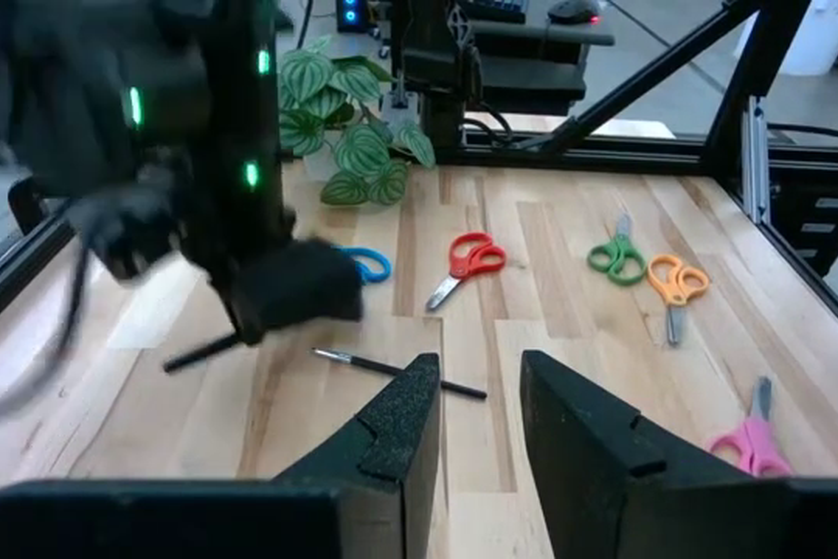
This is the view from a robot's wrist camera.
distance gripper fingertips→the thin black paintbrush (inches)?

11.4

